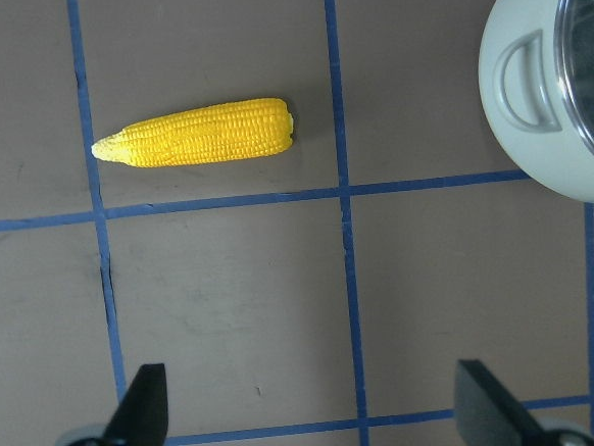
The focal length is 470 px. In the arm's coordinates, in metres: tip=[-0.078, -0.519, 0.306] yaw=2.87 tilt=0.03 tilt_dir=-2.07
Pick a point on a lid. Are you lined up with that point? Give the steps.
Lid: at (577, 99)
Where the gripper would land: (281, 236)
Error right in the picture ≈ 0.200 m
Error up in the picture ≈ 0.112 m
Picture right, in the arm's axes = (cos(yaw), sin(yaw)) = (cos(2.87), sin(2.87)) = (-0.963, 0.268)
Picture up, in the arm's axes = (-sin(yaw), cos(yaw)) = (-0.268, -0.963)
Move = error right · picture right + error up · picture up = 0.200 · (-0.963, 0.268) + 0.112 · (-0.268, -0.963) = (-0.223, -0.054) m
Target = tip + move = (-0.078, -0.519) + (-0.223, -0.054) = (-0.301, -0.573) m
Length of the move = √((-0.223)² + (-0.054)²) = 0.229 m
Lined up (within 0.02 m)? 0.229 ≥ 0.02, so no
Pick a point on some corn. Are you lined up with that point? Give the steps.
Corn: at (245, 129)
Where the gripper would land: (281, 236)
Error right in the picture ≈ -0.031 m
Error up in the picture ≈ 0.100 m
Picture right, in the arm's axes = (cos(yaw), sin(yaw)) = (cos(2.87), sin(2.87)) = (-0.963, 0.268)
Picture up, in the arm's axes = (-sin(yaw), cos(yaw)) = (-0.268, -0.963)
Move = error right · picture right + error up · picture up = -0.031 · (-0.963, 0.268) + 0.100 · (-0.268, -0.963) = (0.003, -0.105) m
Target = tip + move = (-0.078, -0.519) + (0.003, -0.105) = (-0.075, -0.624) m
Length of the move = √(0.003² + (-0.105)²) = 0.105 m
Lined up (within 0.02 m)? 0.105 ≥ 0.02, so no
